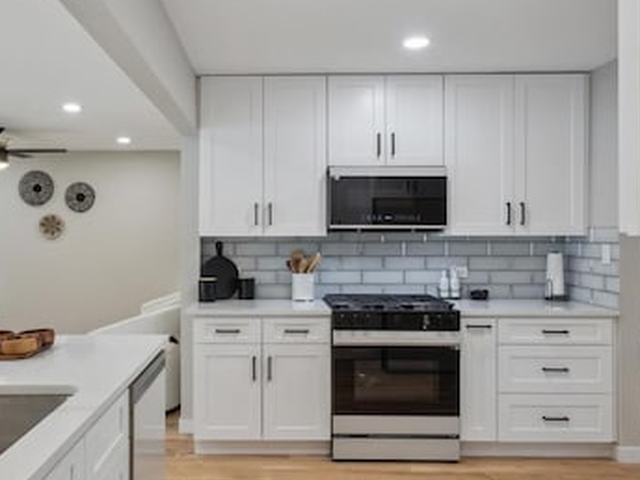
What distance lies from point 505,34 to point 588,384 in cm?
209

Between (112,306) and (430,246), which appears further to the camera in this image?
(112,306)

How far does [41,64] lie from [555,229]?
337 centimetres

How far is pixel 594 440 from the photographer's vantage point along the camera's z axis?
3907 mm

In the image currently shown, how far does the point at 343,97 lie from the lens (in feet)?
13.3

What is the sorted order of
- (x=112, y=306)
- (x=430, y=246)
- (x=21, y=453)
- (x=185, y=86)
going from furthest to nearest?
1. (x=112, y=306)
2. (x=430, y=246)
3. (x=185, y=86)
4. (x=21, y=453)

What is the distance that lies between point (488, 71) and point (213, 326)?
7.81 feet

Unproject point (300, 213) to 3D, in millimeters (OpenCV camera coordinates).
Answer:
(-139, -176, 4038)

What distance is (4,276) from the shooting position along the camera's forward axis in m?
7.36

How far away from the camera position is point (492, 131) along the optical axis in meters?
4.13

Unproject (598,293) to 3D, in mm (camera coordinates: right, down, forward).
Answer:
(1715, 330, 4115)

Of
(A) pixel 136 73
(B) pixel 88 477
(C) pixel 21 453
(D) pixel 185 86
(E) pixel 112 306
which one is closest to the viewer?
(C) pixel 21 453

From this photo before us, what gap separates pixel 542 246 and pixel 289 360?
1972 mm

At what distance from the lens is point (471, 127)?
4.12 metres

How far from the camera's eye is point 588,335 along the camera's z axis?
388 centimetres

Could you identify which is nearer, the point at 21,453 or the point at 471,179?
the point at 21,453

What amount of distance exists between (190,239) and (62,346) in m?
1.82

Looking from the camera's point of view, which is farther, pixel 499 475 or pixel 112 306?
pixel 112 306

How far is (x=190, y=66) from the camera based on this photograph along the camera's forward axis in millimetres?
3726

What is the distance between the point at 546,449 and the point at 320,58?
271 centimetres

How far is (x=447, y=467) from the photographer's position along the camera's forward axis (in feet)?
12.1

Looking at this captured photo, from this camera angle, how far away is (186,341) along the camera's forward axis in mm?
4054

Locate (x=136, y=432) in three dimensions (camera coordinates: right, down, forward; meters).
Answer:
(-0.62, 0.64, 2.02)
